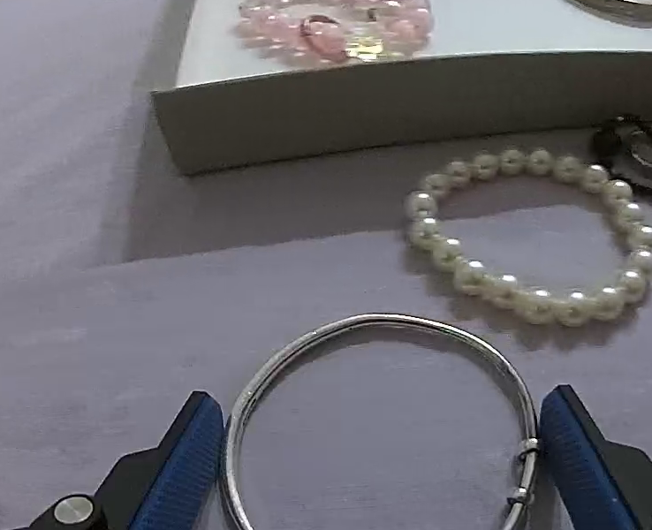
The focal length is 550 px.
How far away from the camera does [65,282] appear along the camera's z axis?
15.4cm

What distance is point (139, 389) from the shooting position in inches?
5.15

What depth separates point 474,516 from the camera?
4.11 inches

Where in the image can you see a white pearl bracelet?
[561,304]

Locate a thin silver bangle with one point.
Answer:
(375,320)

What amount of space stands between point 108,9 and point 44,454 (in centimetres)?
25.4

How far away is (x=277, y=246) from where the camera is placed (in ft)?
0.505

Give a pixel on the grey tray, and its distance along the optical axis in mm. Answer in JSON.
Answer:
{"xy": [516, 100], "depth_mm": 159}

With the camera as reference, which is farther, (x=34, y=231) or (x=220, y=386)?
(x=34, y=231)

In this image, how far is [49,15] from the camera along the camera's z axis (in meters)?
0.288

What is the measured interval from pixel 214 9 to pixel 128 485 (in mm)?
233

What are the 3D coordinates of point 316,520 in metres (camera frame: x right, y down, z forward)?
(-0.003, 0.055, 0.108)

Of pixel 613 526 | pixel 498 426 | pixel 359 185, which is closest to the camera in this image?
pixel 613 526

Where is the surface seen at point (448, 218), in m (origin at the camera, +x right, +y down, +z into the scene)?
(0.035, -0.013, 0.154)

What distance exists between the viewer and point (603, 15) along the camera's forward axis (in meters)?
0.225

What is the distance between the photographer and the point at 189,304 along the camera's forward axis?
14.5 centimetres

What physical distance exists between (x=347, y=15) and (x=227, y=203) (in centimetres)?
11.5

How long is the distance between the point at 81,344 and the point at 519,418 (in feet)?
0.380

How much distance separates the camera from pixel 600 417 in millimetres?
113

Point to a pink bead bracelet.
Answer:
(334,16)

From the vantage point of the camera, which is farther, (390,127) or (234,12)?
(234,12)
